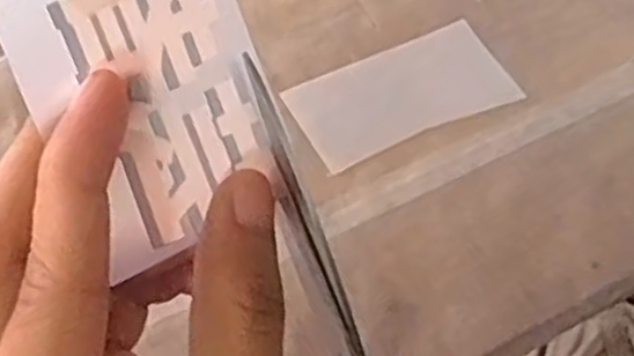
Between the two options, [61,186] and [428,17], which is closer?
[61,186]

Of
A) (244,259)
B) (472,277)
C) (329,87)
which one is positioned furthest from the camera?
(329,87)

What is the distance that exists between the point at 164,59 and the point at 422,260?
21.0cm

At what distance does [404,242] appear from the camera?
36.4 cm

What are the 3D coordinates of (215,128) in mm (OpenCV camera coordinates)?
(-23, -11, 183)

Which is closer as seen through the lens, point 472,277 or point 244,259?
point 244,259

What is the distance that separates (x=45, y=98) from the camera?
6.48 inches

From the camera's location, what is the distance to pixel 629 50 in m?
0.42

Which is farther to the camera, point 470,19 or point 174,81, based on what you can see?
point 470,19

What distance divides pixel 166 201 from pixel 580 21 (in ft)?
1.05

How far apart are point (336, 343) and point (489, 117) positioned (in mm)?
139

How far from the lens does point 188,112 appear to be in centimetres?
18.0

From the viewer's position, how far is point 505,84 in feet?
1.34

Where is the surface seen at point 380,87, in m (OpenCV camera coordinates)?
(0.031, -0.045, 0.401)

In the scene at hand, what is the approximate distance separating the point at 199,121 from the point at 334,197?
196 mm

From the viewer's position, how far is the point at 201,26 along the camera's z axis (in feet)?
0.58

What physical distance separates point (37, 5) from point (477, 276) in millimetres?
246

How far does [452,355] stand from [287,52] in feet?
0.55

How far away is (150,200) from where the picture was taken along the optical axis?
0.590 feet

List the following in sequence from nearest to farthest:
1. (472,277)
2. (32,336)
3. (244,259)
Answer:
(32,336) → (244,259) → (472,277)

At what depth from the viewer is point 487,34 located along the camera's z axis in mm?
424

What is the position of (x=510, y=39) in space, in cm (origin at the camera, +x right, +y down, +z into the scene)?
(9.9, -7.1, 42.4)

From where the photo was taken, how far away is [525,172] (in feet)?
1.26
